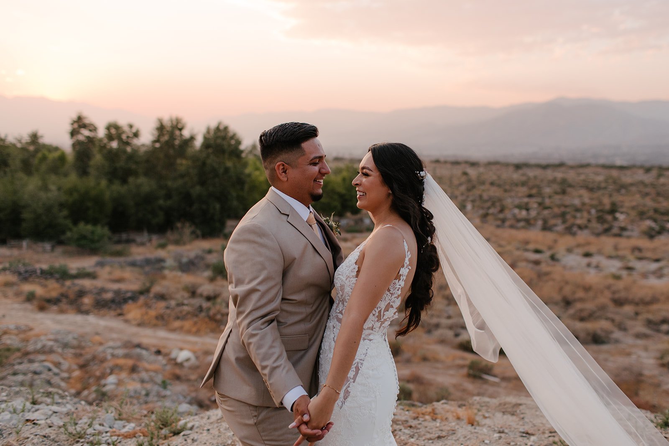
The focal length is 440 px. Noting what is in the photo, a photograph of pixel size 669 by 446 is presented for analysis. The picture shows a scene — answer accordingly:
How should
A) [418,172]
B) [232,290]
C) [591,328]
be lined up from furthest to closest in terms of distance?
[591,328], [418,172], [232,290]

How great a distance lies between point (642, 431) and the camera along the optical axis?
10.6 feet

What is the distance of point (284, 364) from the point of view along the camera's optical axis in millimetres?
2395

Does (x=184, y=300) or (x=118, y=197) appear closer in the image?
(x=184, y=300)

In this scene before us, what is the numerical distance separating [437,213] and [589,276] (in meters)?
18.1

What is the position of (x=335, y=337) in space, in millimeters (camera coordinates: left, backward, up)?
(-7, -2885, -762)

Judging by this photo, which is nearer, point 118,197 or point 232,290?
point 232,290

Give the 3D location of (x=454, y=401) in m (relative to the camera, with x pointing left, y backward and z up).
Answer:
(-1.91, -6.90, -2.84)

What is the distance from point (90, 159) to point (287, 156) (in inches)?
1507

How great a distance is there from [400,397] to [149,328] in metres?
8.52

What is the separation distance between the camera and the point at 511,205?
38750mm

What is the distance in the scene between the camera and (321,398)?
96.6 inches

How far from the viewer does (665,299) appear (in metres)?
15.0

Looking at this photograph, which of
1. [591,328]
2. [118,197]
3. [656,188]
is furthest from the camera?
[656,188]

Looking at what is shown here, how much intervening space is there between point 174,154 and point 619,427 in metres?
35.1

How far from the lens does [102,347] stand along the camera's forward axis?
35.2 feet

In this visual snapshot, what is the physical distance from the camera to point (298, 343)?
8.73 feet

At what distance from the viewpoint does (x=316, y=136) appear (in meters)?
2.82

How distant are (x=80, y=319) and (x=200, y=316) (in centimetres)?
350

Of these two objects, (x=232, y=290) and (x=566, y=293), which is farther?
(x=566, y=293)

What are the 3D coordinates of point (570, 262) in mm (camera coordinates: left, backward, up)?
(-11612, -21406, -1954)

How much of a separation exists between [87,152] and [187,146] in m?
8.66

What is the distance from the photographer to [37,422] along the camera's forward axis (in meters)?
5.47
